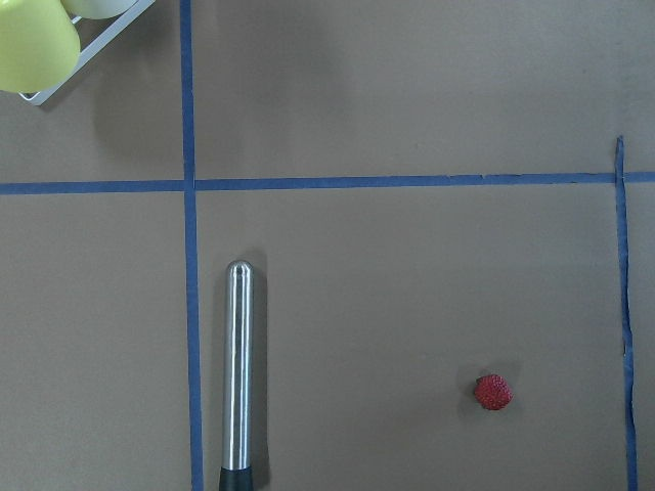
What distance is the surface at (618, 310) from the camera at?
I'd estimate 44.7 cm.
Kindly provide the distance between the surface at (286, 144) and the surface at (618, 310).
Roughly 34.6 cm.
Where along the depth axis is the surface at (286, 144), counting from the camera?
Its depth is about 42.6 cm.
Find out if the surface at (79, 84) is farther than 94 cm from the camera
no
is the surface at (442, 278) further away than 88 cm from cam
no
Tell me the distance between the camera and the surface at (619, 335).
44.6 cm.
